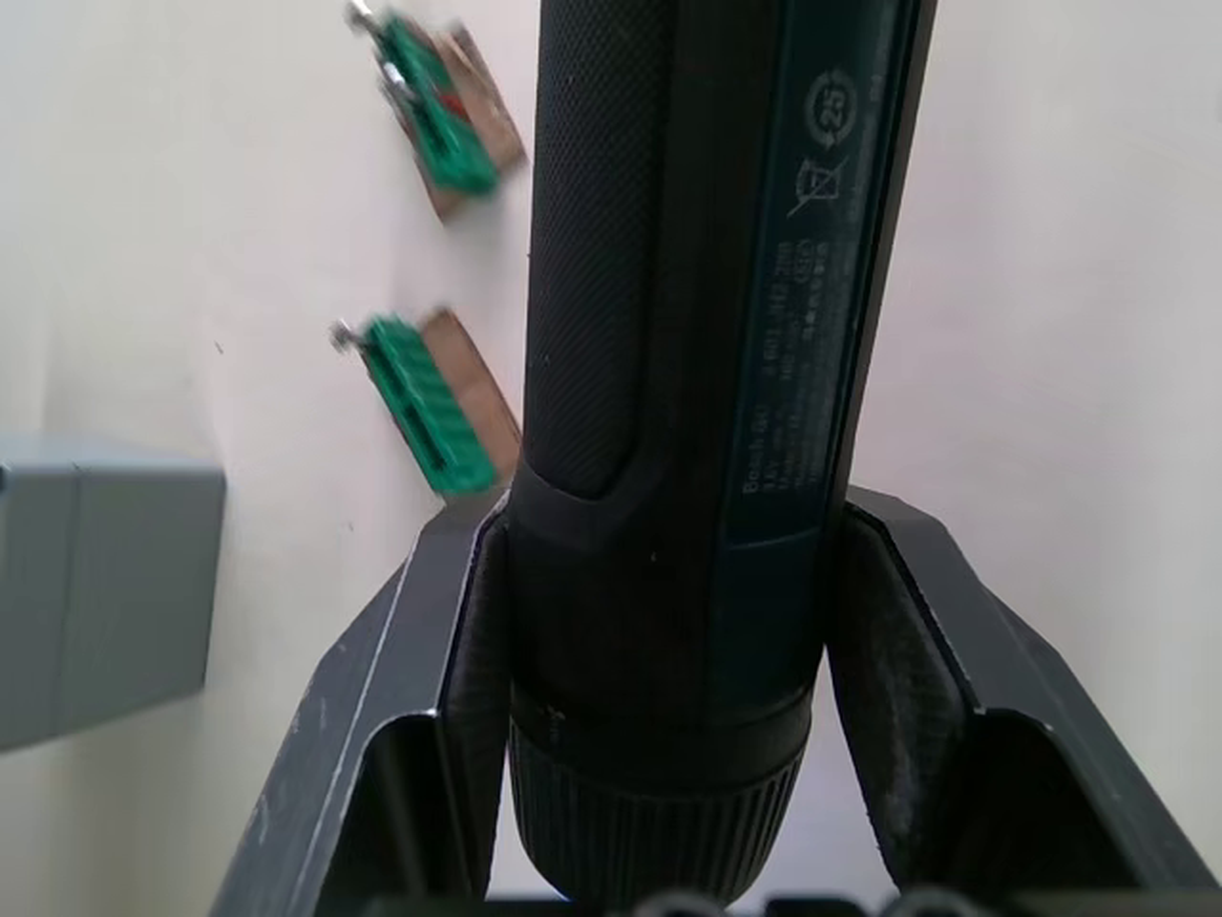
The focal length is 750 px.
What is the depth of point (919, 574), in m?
0.069
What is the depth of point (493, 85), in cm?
16.9
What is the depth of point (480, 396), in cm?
17.4
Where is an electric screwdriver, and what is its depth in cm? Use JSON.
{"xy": [722, 138], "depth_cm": 5.7}
